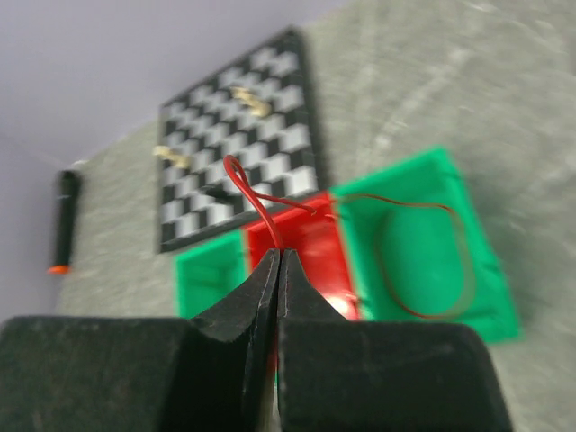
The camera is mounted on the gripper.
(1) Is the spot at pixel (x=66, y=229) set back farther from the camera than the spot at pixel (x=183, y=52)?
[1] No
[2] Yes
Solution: 2
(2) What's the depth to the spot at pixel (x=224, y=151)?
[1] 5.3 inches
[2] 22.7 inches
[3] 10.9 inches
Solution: 2
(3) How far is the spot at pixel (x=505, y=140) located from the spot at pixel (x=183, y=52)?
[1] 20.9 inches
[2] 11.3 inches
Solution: 1
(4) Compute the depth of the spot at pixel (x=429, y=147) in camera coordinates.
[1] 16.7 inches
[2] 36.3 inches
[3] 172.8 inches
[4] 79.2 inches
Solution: 1
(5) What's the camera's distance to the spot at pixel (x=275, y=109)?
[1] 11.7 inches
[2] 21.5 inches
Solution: 2
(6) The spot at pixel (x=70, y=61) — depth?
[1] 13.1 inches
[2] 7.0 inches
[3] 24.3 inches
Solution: 3
